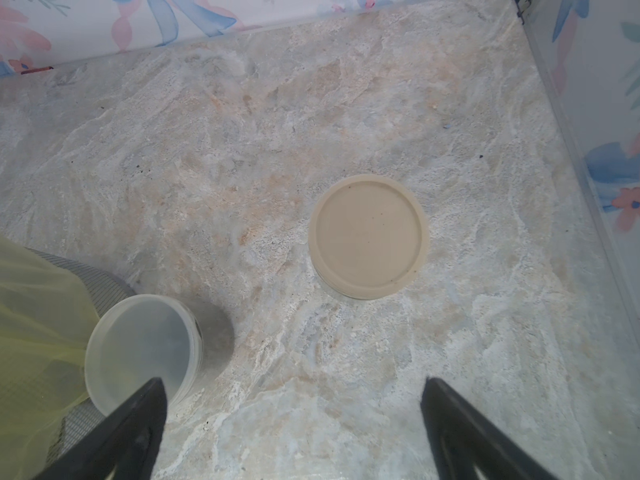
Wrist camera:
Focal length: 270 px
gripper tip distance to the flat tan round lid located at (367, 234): 11.2 cm
